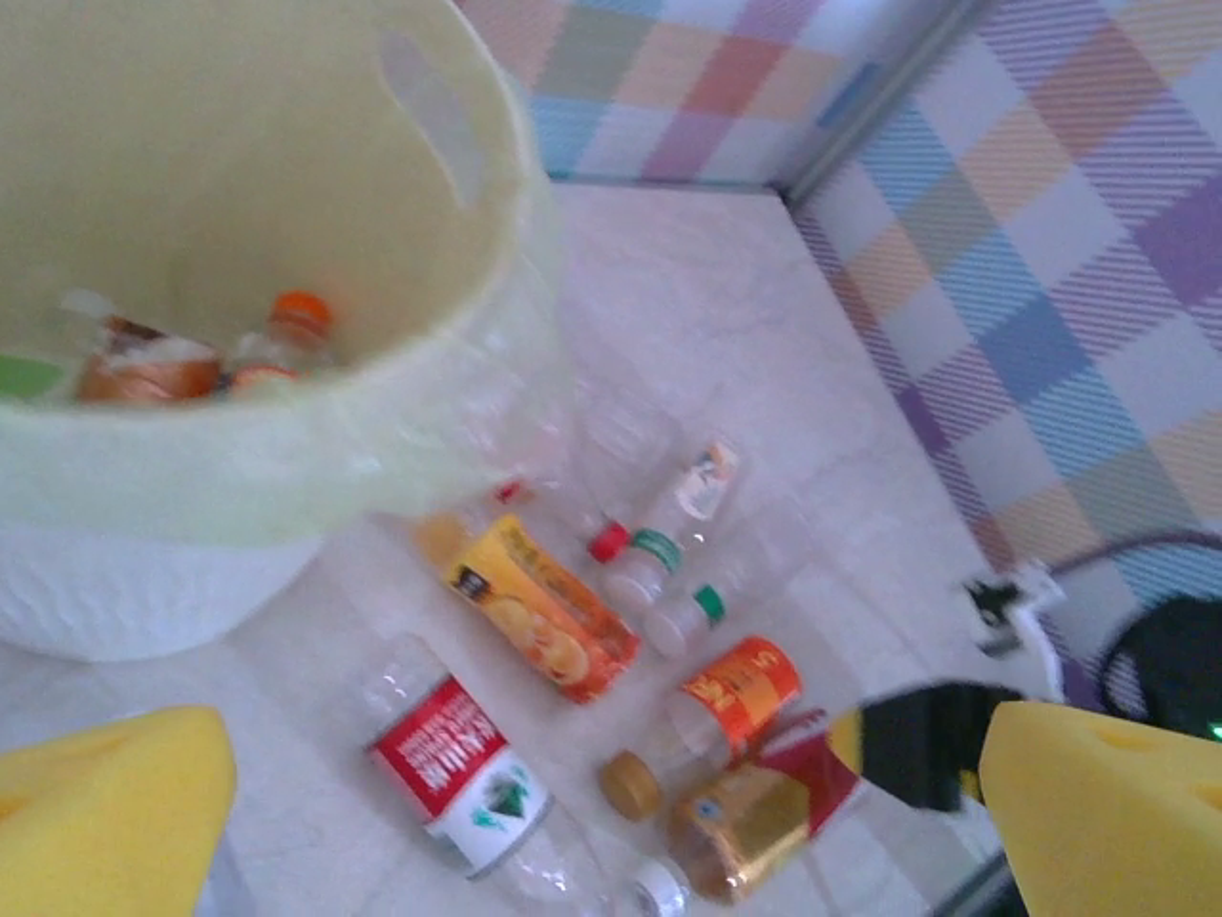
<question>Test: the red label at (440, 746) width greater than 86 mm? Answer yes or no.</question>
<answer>No</answer>
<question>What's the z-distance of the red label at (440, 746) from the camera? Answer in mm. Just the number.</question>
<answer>393</answer>
